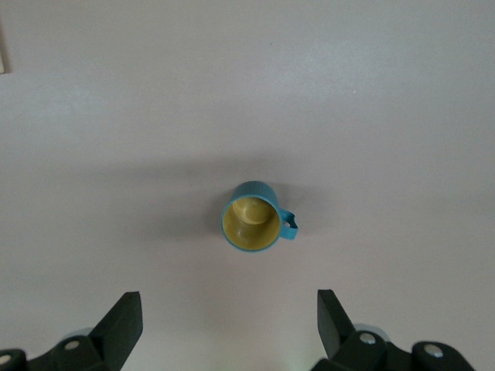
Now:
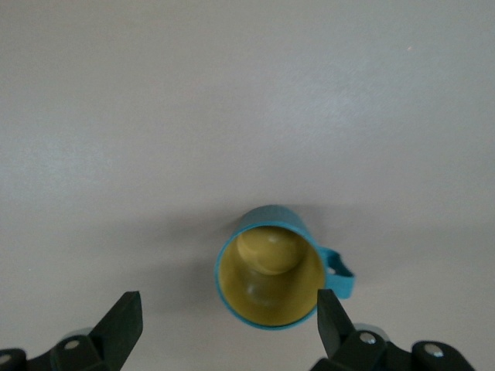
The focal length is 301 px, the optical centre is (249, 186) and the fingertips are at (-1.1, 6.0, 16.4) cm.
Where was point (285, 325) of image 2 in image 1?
[256, 251]
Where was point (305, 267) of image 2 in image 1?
[272, 221]
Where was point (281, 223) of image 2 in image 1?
[261, 197]
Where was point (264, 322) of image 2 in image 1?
[245, 248]
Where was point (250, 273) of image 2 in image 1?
[239, 222]
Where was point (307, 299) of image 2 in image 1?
[270, 238]
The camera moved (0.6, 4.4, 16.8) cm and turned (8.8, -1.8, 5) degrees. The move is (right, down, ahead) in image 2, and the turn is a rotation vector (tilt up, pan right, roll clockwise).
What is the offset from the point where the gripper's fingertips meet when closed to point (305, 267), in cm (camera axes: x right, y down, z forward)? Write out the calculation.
Same point in image 1: (272, 221)
Lens distortion: small
With the camera's turn undone = (272, 221) rotated by (-8.8, 1.8, -5) degrees = (288, 267)
Disparity in x = 288 − 305 = -17 px
Pixels from centre = 288 − 249 = 39 px
Depth = (focal length × move right − pixels from centre × move ahead) / disparity = (301 × 0.6 − 39 × 16.8) / (-17) = (180.6 − 655.2) / (-17) = -474.6 / (-17) = 27.9 cm
Right of the camera = (x − centre x) × depth / focal length = (305 − 249) × 27.9 / 301 = 5.2 cm
Down from the camera = (y − centre y) × depth / focal length = (267 − 186) × 27.9 / 301 = 7.5 cm
From the fingertips = (right, down, depth) − fingertips = (5.2, 7.5, 27.9) − (-1.1, 6.0, 16.4) = (6.3, 1.5, 11.5) cm
Between the fingers? no
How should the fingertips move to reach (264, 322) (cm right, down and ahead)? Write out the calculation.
Same point in image 1: (245, 248)
Lens distortion: small, but the shift is too small to rely on once the turn is undone
Depth ≈ 23.0 cm
Right of the camera = (x − centre x) × depth / focal length = (264 − 249) × 23.0 / 301 = 1.1 cm
Down from the camera = (y − centre y) × depth / focal length = (322 − 186) × 23.0 / 301 = 10.4 cm
From the fingertips = (right, down, depth) − fingertips = (1.1, 10.4, 23.0) − (-1.1, 6.0, 16.4) = (2.2, 4.4, 6.6) cm
Between the fingers? no
